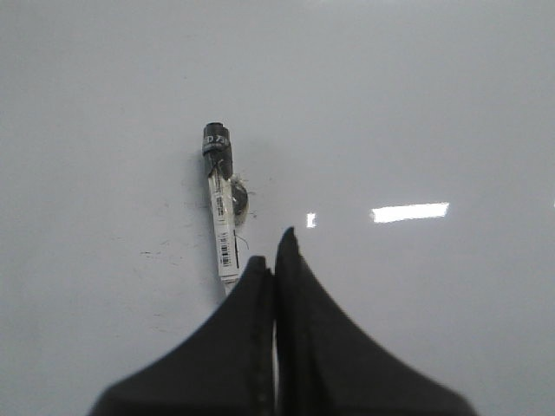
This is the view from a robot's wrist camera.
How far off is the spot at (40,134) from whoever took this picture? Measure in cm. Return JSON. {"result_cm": 34.1}
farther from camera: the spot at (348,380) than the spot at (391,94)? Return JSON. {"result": false}
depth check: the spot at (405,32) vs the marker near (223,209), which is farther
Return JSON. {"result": "spot at (405,32)"}
